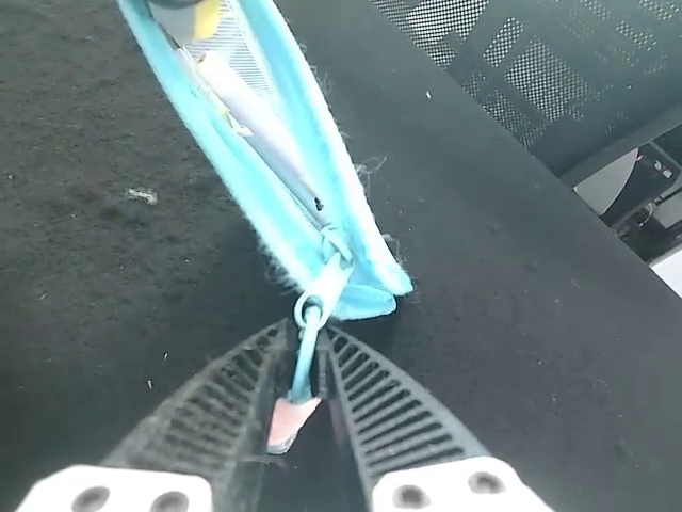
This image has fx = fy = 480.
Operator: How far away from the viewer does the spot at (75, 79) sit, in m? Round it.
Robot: 0.31 m.
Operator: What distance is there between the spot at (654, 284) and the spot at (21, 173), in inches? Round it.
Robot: 19 in.
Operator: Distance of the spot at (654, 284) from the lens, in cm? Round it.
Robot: 42 cm.
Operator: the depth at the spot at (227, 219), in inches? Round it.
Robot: 11 in.
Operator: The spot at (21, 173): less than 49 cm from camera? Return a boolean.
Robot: True
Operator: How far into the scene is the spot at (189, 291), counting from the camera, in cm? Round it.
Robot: 26 cm.
